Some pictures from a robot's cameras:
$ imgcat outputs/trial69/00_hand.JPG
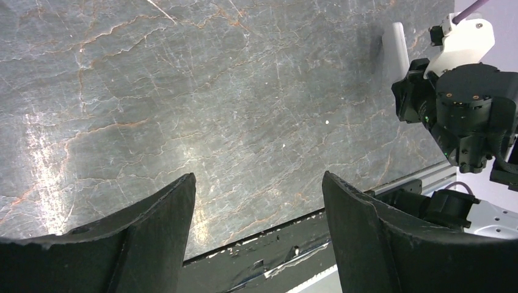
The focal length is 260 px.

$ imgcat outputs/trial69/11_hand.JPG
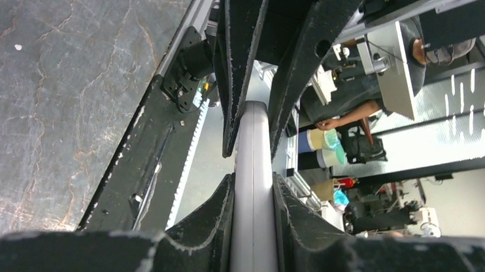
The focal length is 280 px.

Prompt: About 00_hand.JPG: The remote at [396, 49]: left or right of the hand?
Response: right

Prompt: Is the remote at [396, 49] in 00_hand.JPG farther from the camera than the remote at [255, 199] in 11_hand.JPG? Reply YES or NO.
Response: YES

